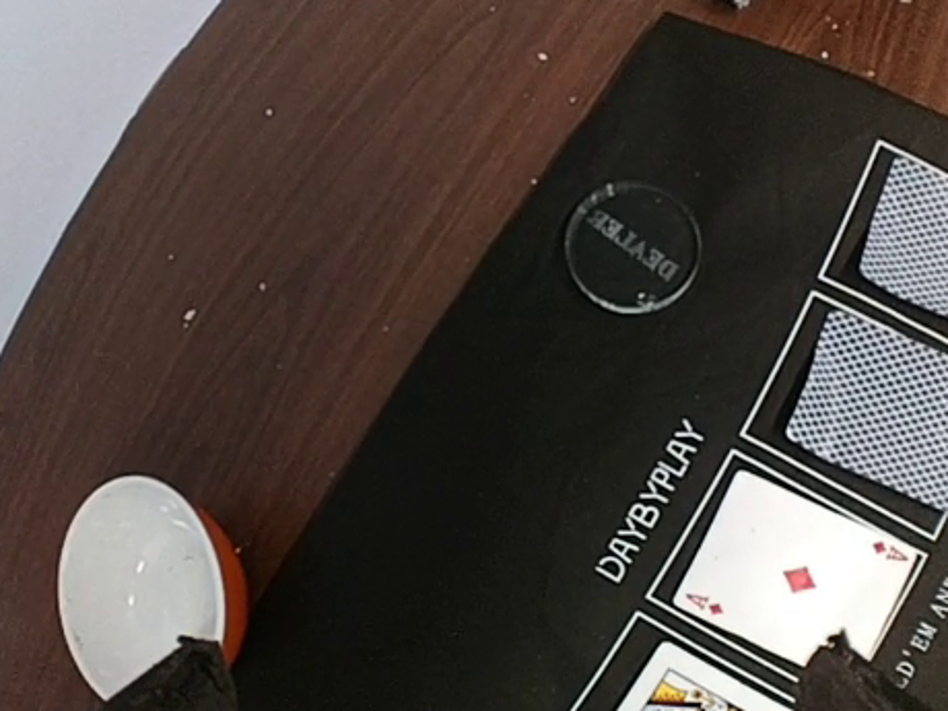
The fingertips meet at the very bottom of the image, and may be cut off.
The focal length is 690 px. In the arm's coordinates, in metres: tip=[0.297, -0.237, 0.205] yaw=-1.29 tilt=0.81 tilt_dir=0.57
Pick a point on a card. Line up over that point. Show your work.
Card: at (788, 573)
Where the gripper would land: (652, 608)
Error right in the picture ≈ 0.056 m
Error up in the picture ≈ 0.011 m
Picture right, in the arm's axes = (cos(yaw), sin(yaw)) = (cos(-1.29), sin(-1.29)) = (0.277, -0.961)
Picture up, in the arm's axes = (-sin(yaw), cos(yaw)) = (0.961, 0.277)
Move = error right * picture right + error up * picture up = 0.056 * (0.277, -0.961) + 0.011 * (0.961, 0.277) = (0.026, -0.051) m
New position = tip + move = (0.297, -0.237) + (0.026, -0.051) = (0.323, -0.288) m
Length of the move = sqrt(0.026^2 + (-0.051)^2) = 0.057 m
Lined up to begin with (within 0.02 m)? 0.057 >= 0.02, so no
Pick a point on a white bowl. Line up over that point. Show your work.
White bowl: at (139, 565)
Where the gripper would land: (652, 608)
Error right in the picture ≈ -0.258 m
Error up in the picture ≈ 0.008 m
Picture right, in the arm's axes = (cos(yaw), sin(yaw)) = (cos(-1.29), sin(-1.29)) = (0.277, -0.961)
Picture up, in the arm's axes = (-sin(yaw), cos(yaw)) = (0.961, 0.277)
Move = error right * picture right + error up * picture up = -0.258 * (0.277, -0.961) + 0.008 * (0.961, 0.277) = (-0.064, 0.250) m
New position = tip + move = (0.297, -0.237) + (-0.064, 0.250) = (0.233, 0.013) m
Length of the move = sqrt((-0.064)^2 + 0.250^2) = 0.258 m
Lined up to begin with (within 0.02 m)? 0.258 >= 0.02, so no
